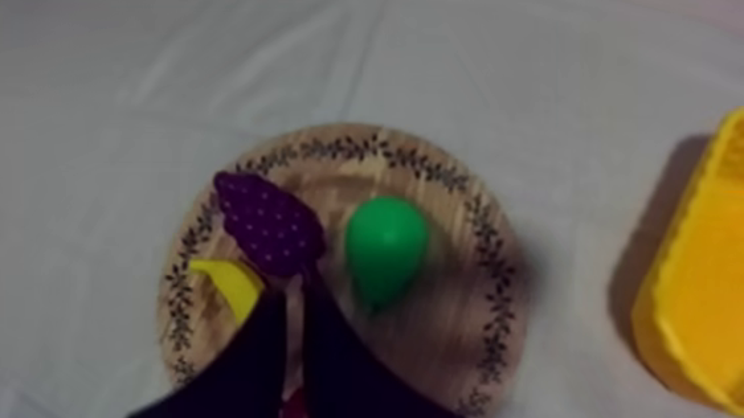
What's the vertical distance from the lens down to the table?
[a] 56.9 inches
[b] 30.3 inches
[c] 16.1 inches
[c] 16.1 inches
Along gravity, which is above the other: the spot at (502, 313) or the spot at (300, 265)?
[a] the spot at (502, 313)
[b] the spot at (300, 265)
[b] the spot at (300, 265)
